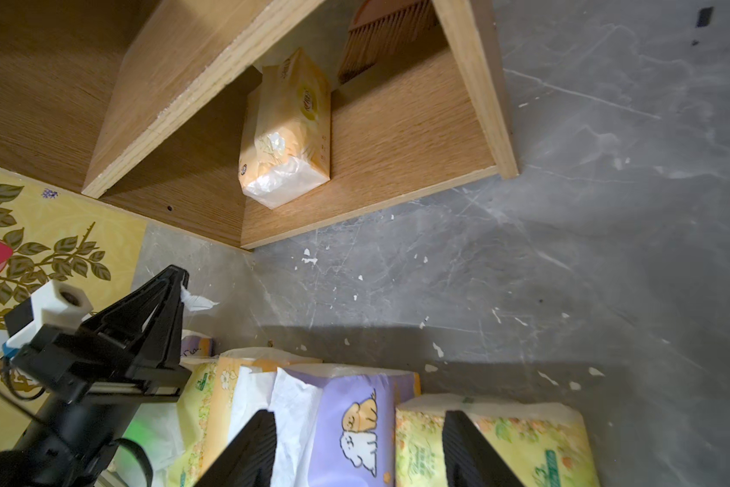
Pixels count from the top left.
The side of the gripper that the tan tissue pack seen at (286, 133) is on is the left.
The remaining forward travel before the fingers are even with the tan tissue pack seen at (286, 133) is 21.9 cm.
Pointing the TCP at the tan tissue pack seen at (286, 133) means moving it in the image up.
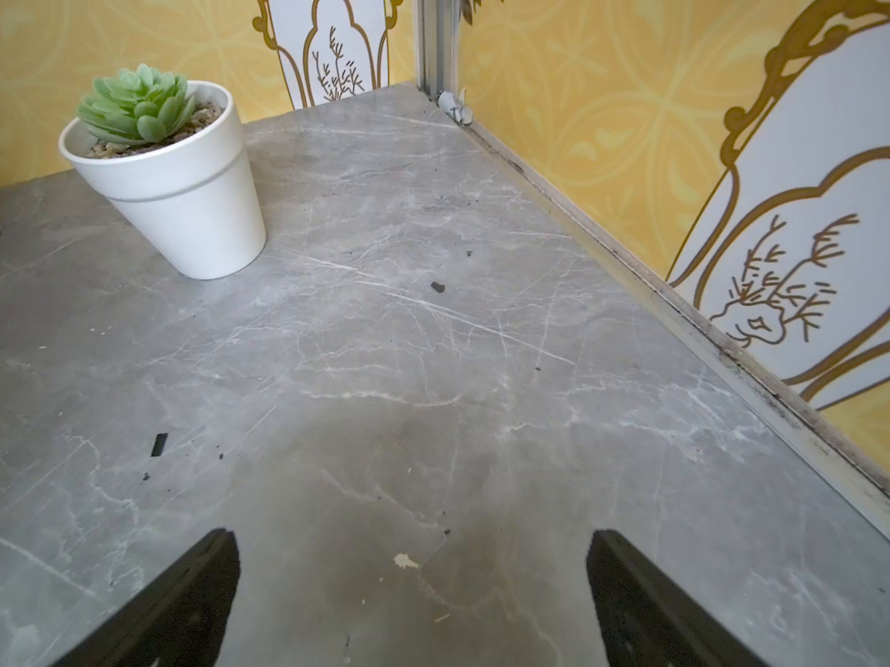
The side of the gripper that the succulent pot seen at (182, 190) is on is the left.
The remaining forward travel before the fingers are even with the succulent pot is 15.6 cm.
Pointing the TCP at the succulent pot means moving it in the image up.
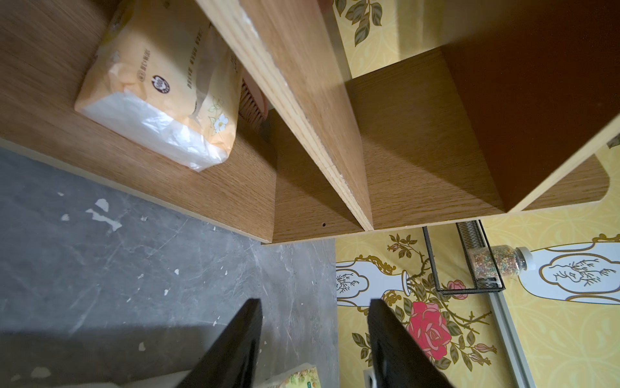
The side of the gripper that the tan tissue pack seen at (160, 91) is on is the left.
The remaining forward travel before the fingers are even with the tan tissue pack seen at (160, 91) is 9.5 cm.
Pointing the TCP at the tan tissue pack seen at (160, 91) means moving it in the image up.
